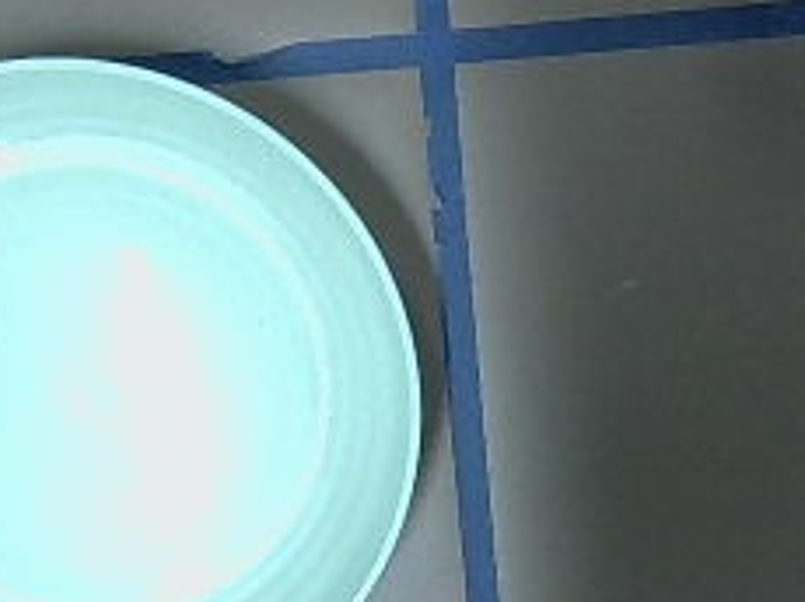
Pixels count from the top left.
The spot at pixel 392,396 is 0.016 meters above the table.
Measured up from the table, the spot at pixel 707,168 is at 0.000 meters.
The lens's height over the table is 0.476 meters.
